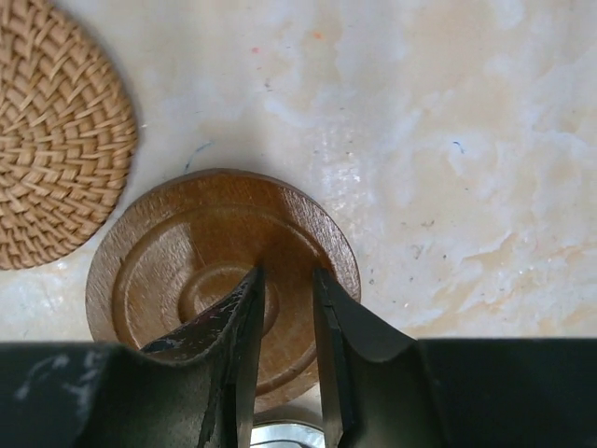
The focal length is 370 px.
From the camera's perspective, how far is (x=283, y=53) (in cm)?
13.1

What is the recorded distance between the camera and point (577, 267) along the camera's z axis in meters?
0.180

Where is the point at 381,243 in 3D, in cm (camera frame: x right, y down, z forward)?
(3.6, 0.7, 16.0)

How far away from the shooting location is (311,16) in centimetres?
12.9

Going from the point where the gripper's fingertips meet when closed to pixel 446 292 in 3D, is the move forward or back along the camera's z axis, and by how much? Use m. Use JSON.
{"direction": "forward", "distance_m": 0.024}

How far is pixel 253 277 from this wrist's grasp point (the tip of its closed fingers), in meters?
0.022

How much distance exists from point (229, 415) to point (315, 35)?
12.3 centimetres

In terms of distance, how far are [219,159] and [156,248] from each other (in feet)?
0.137

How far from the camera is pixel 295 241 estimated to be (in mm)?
146

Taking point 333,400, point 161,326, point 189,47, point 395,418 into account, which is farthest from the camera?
point 161,326

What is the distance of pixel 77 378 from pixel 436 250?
0.512ft

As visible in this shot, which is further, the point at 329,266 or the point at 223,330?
the point at 329,266

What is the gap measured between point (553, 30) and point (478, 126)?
0.045 metres

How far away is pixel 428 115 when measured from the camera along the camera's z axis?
0.478 feet

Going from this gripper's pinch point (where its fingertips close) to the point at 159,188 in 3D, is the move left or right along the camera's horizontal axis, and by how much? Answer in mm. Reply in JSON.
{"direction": "left", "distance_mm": 48}

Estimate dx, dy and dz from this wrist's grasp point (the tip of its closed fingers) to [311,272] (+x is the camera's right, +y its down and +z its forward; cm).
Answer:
(0.9, -0.2, 0.2)

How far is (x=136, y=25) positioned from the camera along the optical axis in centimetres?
12.2

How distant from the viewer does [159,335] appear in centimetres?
14.9

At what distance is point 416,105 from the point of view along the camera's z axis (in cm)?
14.4

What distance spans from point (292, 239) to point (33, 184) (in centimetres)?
9.5

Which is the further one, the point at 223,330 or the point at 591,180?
the point at 591,180

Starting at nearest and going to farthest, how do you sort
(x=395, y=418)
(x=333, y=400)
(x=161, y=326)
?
(x=395, y=418), (x=333, y=400), (x=161, y=326)

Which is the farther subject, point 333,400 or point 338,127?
point 338,127

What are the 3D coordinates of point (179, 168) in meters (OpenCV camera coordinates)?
(-0.045, -0.022, 0.138)

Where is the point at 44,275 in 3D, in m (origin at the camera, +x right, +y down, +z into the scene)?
(-0.100, 0.019, 0.142)

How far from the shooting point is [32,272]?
14.2 cm

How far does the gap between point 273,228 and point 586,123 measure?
0.469ft
